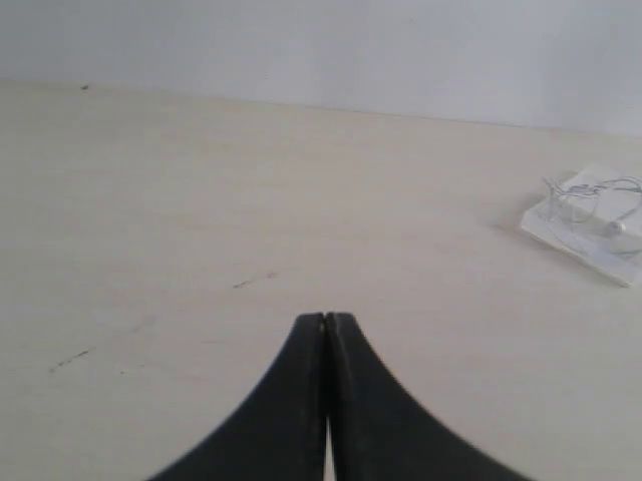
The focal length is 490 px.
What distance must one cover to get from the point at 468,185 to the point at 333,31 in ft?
0.825

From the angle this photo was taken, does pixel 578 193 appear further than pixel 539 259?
Yes

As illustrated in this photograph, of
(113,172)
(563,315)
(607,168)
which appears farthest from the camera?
(607,168)

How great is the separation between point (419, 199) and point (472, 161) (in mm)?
128

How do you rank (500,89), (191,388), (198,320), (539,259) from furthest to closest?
(500,89)
(539,259)
(198,320)
(191,388)

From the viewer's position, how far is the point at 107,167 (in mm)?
489

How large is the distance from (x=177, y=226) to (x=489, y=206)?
31.0cm

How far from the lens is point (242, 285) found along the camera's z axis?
0.377m

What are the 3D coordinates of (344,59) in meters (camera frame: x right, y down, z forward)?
(0.032, -0.202, 0.630)

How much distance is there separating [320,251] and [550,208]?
0.262m

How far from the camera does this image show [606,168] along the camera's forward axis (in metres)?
0.614

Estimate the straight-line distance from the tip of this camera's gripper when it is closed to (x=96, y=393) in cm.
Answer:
22.6

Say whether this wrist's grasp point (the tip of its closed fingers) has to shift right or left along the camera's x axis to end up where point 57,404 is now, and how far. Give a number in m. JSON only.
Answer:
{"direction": "left", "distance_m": 0.149}

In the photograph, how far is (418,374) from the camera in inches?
12.86

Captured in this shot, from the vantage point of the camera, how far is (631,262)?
0.457 m

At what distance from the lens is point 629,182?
59.0cm

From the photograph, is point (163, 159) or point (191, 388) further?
point (163, 159)

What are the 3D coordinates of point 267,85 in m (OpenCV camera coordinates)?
(-0.068, -0.173, 0.646)

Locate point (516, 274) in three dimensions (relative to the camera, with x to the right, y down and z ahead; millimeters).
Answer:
(169, 48, 425)

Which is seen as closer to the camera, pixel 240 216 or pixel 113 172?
pixel 240 216

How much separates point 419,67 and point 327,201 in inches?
10.46

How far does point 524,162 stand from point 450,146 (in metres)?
0.089

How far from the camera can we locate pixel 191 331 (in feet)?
1.097

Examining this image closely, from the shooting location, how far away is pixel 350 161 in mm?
557

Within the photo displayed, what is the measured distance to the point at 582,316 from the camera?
0.391m

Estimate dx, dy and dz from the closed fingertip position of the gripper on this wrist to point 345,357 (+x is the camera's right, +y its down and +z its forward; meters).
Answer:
(0.003, -0.006, -0.027)

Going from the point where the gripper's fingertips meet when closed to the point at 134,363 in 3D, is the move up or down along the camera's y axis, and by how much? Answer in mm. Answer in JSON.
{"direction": "down", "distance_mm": 59}
